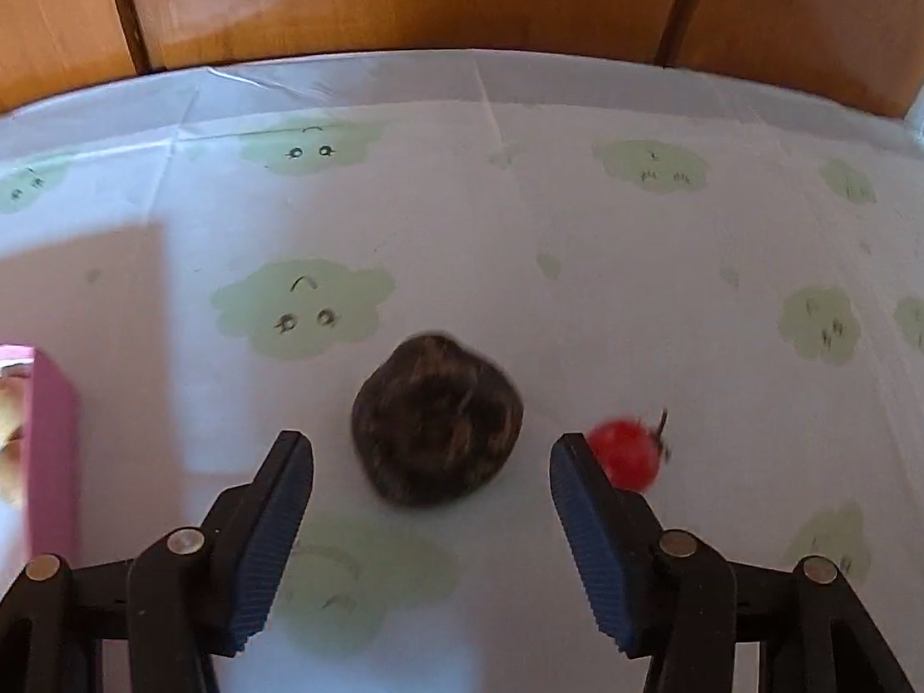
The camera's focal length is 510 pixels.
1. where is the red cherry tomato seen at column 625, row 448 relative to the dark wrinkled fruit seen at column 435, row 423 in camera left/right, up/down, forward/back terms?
5.6 cm right, 1.1 cm down, 0.6 cm forward.
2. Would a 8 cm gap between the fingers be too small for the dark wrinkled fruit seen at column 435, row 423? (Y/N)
N.
